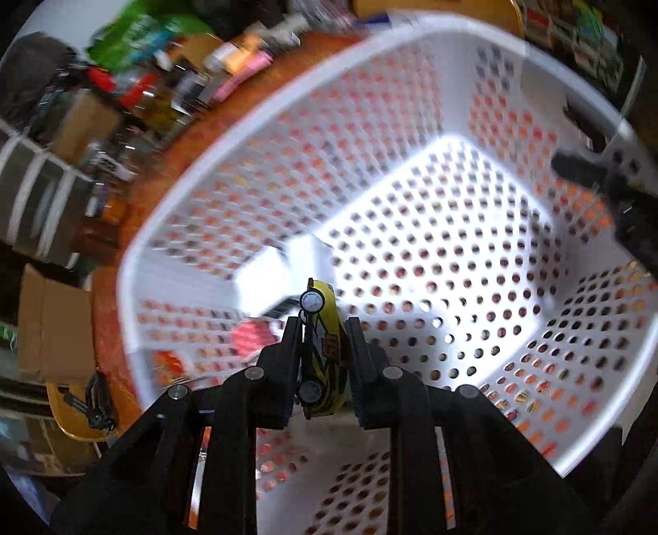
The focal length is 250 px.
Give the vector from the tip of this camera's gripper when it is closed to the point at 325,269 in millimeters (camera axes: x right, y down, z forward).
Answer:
(3, -28, 55)

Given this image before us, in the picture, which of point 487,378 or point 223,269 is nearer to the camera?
point 487,378

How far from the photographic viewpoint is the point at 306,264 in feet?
0.569

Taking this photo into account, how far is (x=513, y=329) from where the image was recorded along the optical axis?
5.80 inches

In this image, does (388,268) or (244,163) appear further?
(388,268)

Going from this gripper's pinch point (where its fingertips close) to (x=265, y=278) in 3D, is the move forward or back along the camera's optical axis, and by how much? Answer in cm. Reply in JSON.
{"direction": "forward", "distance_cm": 6.3}

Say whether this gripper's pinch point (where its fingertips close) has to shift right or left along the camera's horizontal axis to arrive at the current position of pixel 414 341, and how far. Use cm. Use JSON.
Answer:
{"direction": "right", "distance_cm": 6.9}

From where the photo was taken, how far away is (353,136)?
0.547 feet

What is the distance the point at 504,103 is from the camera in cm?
12.4

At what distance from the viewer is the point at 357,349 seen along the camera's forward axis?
0.086 metres

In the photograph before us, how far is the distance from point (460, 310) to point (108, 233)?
0.588 m

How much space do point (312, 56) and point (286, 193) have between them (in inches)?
14.18

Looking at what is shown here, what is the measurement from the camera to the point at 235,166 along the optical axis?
0.463 ft

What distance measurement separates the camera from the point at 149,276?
0.145 metres

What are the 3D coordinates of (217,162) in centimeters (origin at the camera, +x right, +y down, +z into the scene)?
(-6.2, -5.8, 13.3)

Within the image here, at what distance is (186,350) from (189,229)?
0.082 m

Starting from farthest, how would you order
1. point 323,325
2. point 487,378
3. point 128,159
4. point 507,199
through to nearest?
1. point 128,159
2. point 507,199
3. point 487,378
4. point 323,325

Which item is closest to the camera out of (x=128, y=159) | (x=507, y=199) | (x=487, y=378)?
(x=487, y=378)

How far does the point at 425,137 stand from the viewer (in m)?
0.197

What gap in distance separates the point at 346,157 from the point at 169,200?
13.2 cm

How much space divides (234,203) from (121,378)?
420mm

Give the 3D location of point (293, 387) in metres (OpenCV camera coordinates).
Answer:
(-0.009, 0.042, 0.076)

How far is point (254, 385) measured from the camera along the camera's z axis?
67 millimetres

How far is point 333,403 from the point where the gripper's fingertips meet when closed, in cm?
4.4

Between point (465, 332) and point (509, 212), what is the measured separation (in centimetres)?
10.7

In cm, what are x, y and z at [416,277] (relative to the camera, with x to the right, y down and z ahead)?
(7.2, 1.4, 18.4)
